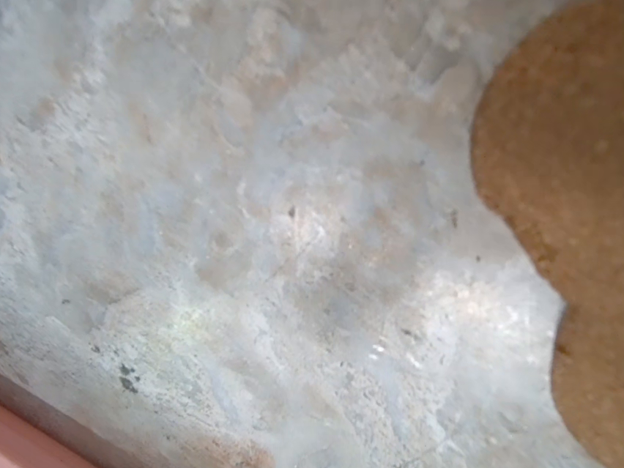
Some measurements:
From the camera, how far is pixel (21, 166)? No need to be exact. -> 13 centimeters
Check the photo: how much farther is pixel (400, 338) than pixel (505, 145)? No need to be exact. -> 3 centimeters
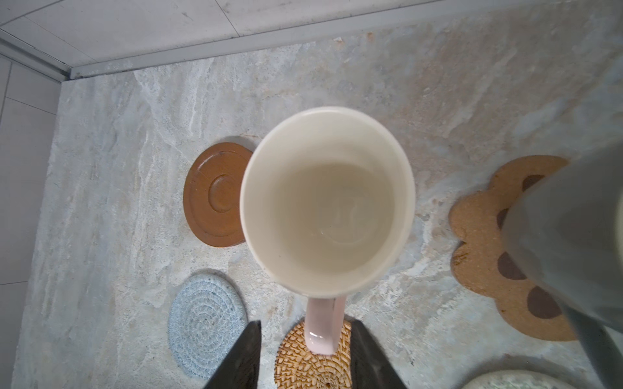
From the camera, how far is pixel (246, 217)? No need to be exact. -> 11 centimeters
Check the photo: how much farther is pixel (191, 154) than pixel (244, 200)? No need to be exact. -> 16 centimeters
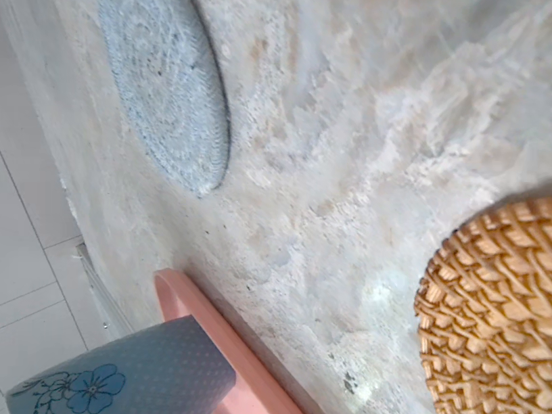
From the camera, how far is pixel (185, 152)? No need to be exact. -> 22 centimeters
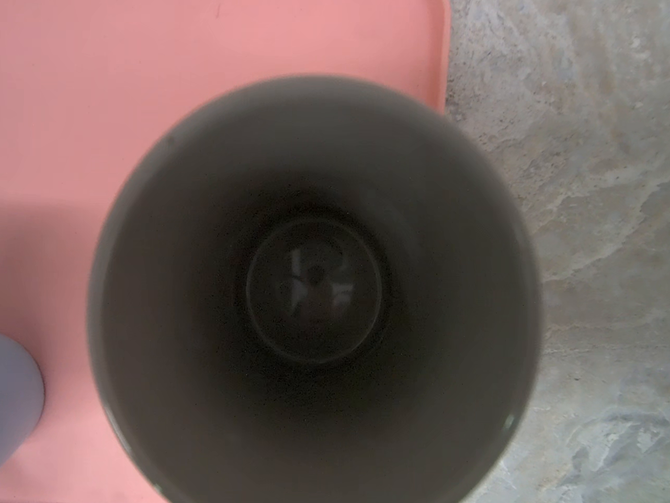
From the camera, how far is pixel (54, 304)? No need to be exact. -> 17 centimeters
